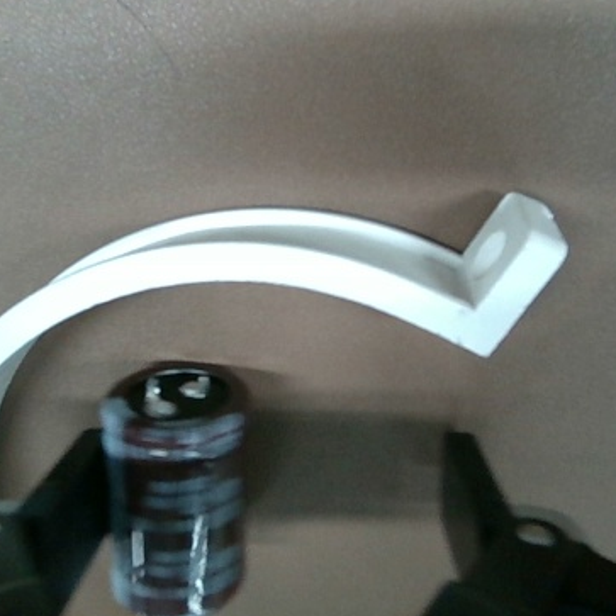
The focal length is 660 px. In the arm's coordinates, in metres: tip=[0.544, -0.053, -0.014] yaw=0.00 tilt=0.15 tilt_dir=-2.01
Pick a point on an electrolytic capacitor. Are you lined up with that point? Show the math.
Electrolytic capacitor: at (180, 494)
Spot straight below the gripper: (278, 476)
Error right in the image ≈ -0.015 m
Error up in the image ≈ 0.016 m (measured in the arm's xy plane; from this camera angle, the point appears below the landing spot)
Image right, in the arm's axes = (cos(yaw), sin(yaw)) = (cos(0.00), sin(0.00)) = (1.000, 0.000)
Image up, in the arm's axes = (-sin(yaw), cos(yaw)) = (0.000, 1.000)
Move = error right · image right + error up · image up = -0.015 · (1.000, 0.000) + 0.016 · (0.000, 1.000) = (-0.015, 0.016) m
New position = tip + move = (0.544, -0.053) + (-0.015, 0.016) = (0.529, -0.037) m
Distance to move = √((-0.015)² + 0.016²) = 0.022 m
Lined up (within 0.02 m)? 0.022 ≥ 0.02, so no
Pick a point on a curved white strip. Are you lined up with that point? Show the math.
Curved white strip: at (282, 252)
Spot straight below the gripper: (278, 476)
Error right in the image ≈ 0.007 m
Error up in the image ≈ 0.066 m
Image right, in the arm's axes = (cos(yaw), sin(yaw)) = (cos(0.00), sin(0.00)) = (1.000, 0.000)
Image up, in the arm's axes = (-sin(yaw), cos(yaw)) = (0.000, 1.000)
Move = error right · image right + error up · image up = 0.007 · (1.000, 0.000) + 0.066 · (0.000, 1.000) = (0.007, 0.066) m
New position = tip + move = (0.544, -0.053) + (0.007, 0.066) = (0.551, 0.013) m
Distance to move = √(0.007² + 0.066²) = 0.066 m
Lined up (within 0.02 m)? 0.066 ≥ 0.02, so no
